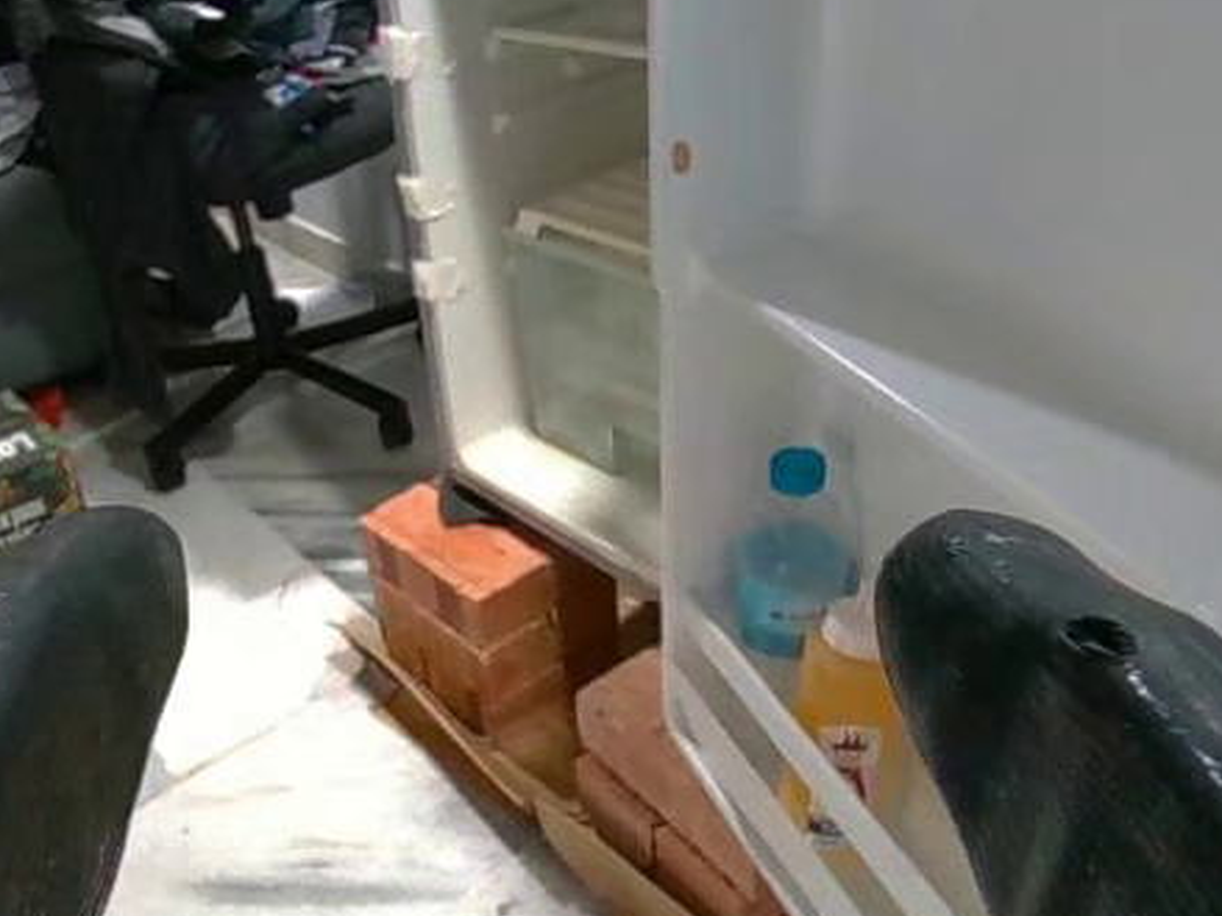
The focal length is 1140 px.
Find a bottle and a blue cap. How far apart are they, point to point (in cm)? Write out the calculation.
Bottle: pixel (800, 552), depth ≈ 59.8 cm
Blue cap: pixel (800, 469), depth ≈ 57.6 cm
Offset in the image plane ≈ 4.4 cm
Depth offset = 59.8 - 57.6 = 2.2 cm
Total distance = sqrt(offset in the image plane^2 + depth offset^2) = sqrt(4.4^2 + 2.2^2) = 4.9 cm
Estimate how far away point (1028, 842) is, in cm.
7.8
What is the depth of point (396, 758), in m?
1.096
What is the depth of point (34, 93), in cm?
128.6
